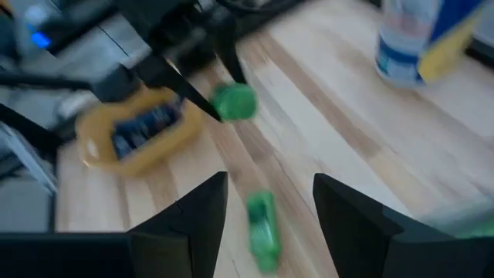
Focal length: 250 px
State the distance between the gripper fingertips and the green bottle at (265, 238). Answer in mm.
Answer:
222
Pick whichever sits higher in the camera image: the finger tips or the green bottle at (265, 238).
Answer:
the finger tips
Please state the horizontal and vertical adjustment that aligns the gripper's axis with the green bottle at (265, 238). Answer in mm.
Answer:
10 to the right, 164 down
